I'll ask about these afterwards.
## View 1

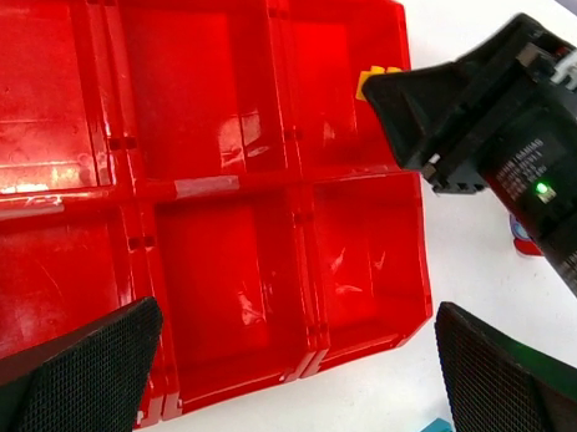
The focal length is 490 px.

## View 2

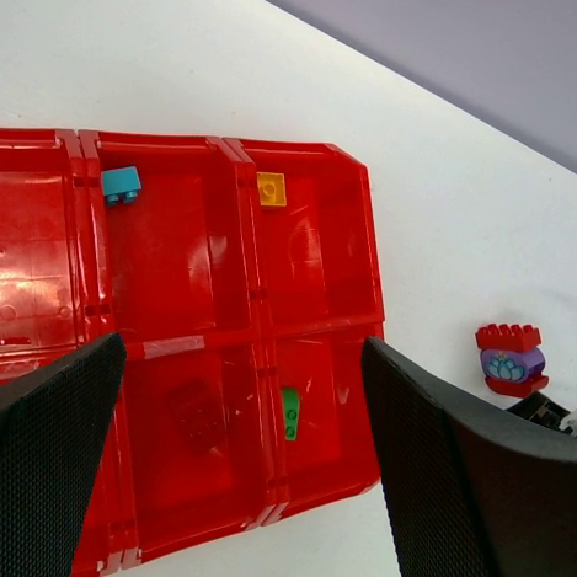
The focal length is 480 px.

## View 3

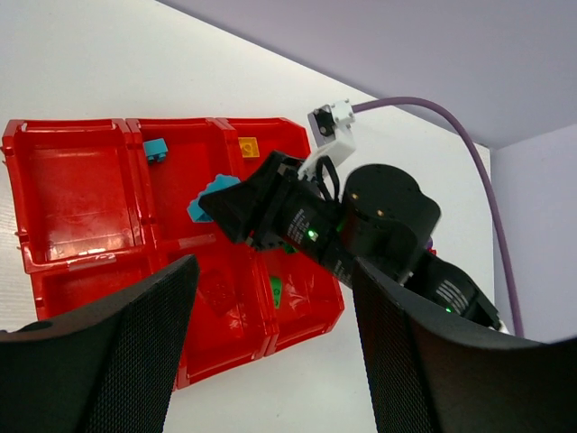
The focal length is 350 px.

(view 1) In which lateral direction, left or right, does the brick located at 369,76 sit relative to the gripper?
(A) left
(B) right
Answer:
(B) right
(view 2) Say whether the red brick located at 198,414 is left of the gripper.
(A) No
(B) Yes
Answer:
(B) Yes
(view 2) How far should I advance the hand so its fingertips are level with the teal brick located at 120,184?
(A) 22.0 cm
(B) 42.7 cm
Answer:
(A) 22.0 cm
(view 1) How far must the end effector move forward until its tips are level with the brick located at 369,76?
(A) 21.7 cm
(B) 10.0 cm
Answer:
(A) 21.7 cm
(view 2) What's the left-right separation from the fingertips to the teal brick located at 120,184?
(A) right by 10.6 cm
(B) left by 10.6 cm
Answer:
(B) left by 10.6 cm
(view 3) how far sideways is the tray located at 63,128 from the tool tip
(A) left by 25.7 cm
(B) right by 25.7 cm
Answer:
(A) left by 25.7 cm
